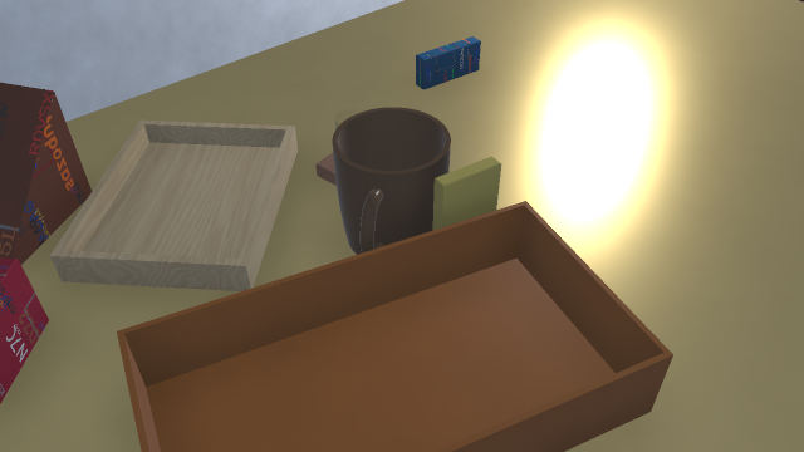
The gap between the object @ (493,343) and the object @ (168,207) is 54 mm.
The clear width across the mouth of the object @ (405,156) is 80 mm.
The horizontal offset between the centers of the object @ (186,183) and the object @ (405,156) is 177 mm.
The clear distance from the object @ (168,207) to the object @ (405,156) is 60 mm.
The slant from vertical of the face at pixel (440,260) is 0 degrees.
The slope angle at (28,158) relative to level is 43 degrees.
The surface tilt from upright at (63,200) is 0 degrees.
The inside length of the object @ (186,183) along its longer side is 173 mm.
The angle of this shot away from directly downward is 49 degrees.
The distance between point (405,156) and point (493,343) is 174 mm.
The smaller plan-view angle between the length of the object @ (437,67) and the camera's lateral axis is 34 degrees.
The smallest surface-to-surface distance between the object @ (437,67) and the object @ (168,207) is 165 mm.
